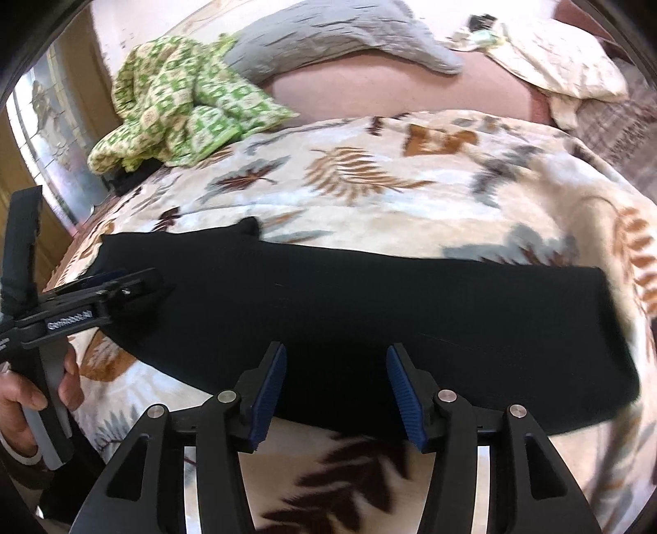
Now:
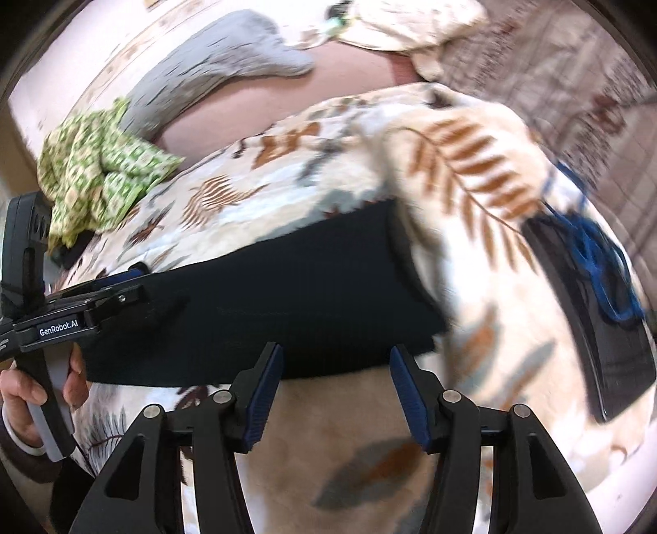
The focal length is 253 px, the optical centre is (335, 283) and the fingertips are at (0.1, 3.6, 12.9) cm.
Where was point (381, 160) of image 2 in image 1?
[567, 214]
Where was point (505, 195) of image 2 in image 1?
[649, 292]
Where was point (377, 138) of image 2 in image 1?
[573, 193]
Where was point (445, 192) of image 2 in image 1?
[630, 280]
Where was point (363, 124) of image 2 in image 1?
[551, 166]
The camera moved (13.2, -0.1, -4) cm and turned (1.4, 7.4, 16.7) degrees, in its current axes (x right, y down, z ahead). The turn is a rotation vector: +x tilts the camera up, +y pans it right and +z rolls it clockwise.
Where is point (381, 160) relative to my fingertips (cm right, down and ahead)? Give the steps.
In image 1: (567, 214)
Lens distortion: too large to triangulate
Estimated depth ≈ 22.2 cm
Right of the camera ≈ 4.5 cm
Down from the camera ≈ -11.9 cm
Offset = (right, down, depth) - fingertips = (4.5, -11.9, 22.2) - (0.1, 3.6, 12.9) = (4.4, -15.5, 9.3) cm
Between the fingers? no
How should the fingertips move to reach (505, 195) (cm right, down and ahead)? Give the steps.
In image 1: (649, 292)
Lens distortion: too large to triangulate
Estimated depth ≈ 16.1 cm
Right of the camera ≈ 13.7 cm
Down from the camera ≈ -7.1 cm
Offset = (right, down, depth) - fingertips = (13.7, -7.1, 16.1) - (0.1, 3.6, 12.9) = (13.6, -10.7, 3.2) cm
Between the fingers? no
